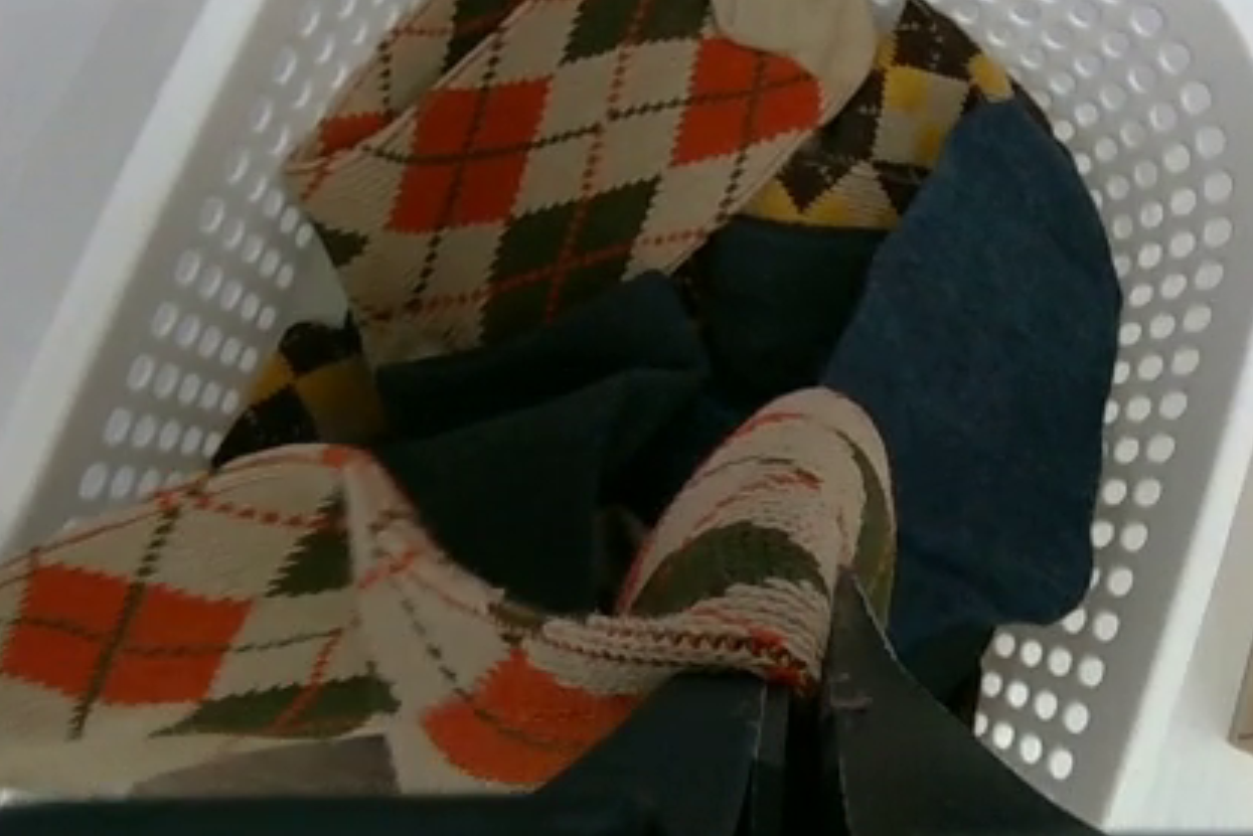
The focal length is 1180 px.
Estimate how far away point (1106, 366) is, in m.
0.304
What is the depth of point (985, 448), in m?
0.270
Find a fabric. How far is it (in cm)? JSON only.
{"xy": [979, 345], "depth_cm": 27.8}
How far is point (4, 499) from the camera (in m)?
0.211
